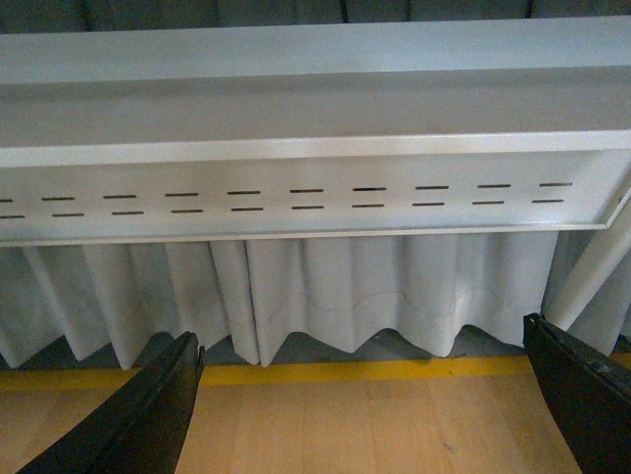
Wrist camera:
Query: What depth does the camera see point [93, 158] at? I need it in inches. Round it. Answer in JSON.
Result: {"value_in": 17}
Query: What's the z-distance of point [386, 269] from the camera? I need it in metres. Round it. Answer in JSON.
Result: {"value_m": 0.76}
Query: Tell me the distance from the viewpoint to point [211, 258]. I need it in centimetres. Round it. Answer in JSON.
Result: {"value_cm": 70}
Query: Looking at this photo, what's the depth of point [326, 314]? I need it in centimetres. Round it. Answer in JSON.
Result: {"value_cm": 72}
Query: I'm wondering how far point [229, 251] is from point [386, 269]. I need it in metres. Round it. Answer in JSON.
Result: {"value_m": 0.29}
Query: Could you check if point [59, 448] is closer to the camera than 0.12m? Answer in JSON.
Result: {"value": true}
